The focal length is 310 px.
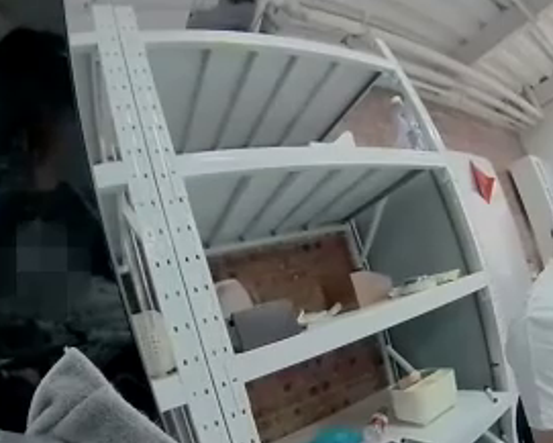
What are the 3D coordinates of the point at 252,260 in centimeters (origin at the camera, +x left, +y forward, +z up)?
(10.7, 138.4, -17.0)

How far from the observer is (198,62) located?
94.6cm

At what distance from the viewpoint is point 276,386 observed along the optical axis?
3.956 feet

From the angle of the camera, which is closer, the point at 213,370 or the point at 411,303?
the point at 213,370

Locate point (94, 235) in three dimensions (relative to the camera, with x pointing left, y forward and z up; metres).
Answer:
(0.121, 0.190, -0.004)

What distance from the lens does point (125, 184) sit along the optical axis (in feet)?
1.93

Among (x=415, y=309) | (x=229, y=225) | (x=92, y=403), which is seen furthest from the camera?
(x=229, y=225)

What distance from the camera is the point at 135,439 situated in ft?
0.41

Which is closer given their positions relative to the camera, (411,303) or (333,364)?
(411,303)

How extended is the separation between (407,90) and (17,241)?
4.395 ft

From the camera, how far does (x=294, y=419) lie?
117.1cm

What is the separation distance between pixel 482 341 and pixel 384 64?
1.12 meters

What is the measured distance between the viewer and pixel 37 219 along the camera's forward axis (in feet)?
0.60

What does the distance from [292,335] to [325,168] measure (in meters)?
0.45

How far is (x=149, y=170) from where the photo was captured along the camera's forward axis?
24.24 inches

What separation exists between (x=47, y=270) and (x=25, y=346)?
0.178 ft

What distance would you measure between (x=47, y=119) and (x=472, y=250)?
1.23 m

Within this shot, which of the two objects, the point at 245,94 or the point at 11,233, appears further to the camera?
the point at 245,94

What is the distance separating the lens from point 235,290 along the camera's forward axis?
1.02 meters

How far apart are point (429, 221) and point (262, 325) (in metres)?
0.94

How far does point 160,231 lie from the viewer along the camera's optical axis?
0.57m

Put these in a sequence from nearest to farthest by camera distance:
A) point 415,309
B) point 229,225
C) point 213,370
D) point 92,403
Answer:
point 92,403 < point 213,370 < point 415,309 < point 229,225

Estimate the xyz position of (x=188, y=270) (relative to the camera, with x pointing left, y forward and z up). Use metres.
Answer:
(0.162, 0.557, -0.087)
